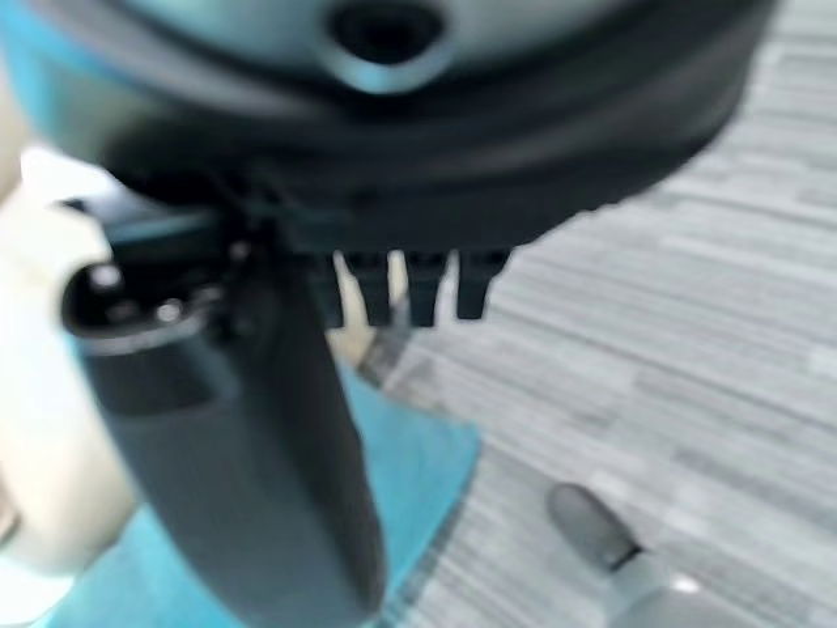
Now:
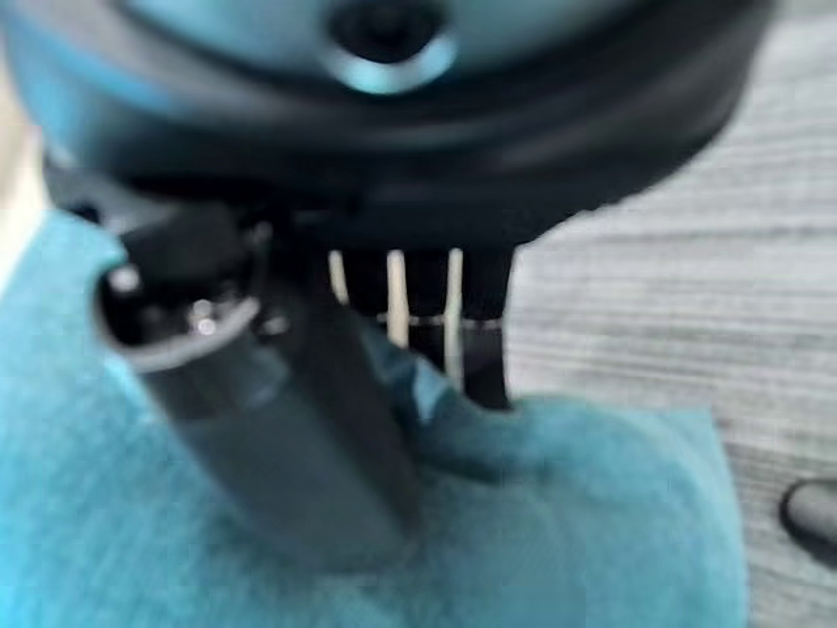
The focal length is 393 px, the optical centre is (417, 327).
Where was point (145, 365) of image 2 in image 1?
moved
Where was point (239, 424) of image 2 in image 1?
moved
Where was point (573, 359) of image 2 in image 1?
[450, 380]
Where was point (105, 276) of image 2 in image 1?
on the gripper
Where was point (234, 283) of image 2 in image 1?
moved
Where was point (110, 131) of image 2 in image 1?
on the gripper
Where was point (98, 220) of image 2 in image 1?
on the gripper
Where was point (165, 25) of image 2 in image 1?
on the gripper
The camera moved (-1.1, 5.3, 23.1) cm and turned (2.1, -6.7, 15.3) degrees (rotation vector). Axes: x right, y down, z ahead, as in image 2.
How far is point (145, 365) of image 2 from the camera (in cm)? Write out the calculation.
Same point in image 1: it moved, so can't triangulate
Depth: about 5.6 cm
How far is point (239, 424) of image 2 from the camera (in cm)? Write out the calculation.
Same point in image 1: it moved, so can't triangulate
Depth: about 6.6 cm
